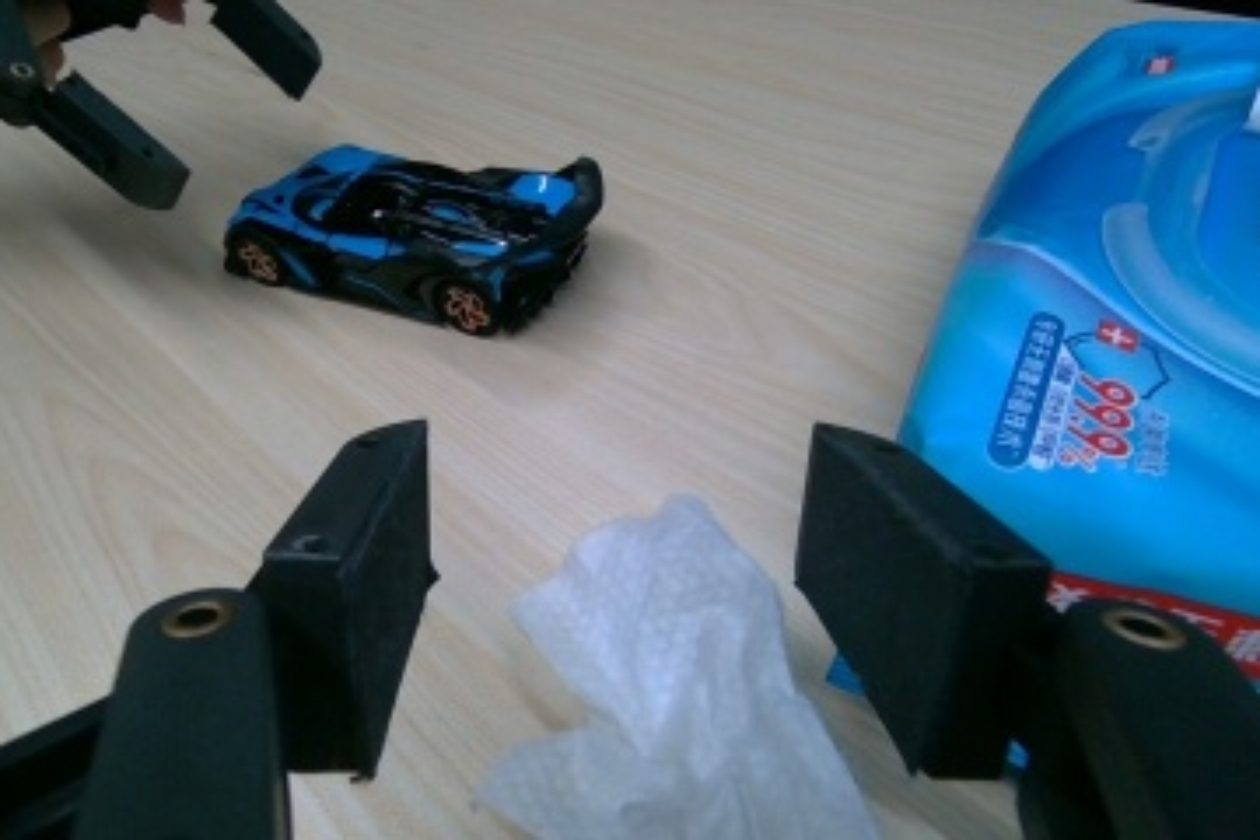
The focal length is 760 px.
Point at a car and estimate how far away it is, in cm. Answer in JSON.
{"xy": [446, 246], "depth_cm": 24.8}
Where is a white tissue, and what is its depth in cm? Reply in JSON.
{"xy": [698, 757], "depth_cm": 13.6}
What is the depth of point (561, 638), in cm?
17.0
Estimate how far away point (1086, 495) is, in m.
0.12
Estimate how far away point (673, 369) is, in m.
0.24
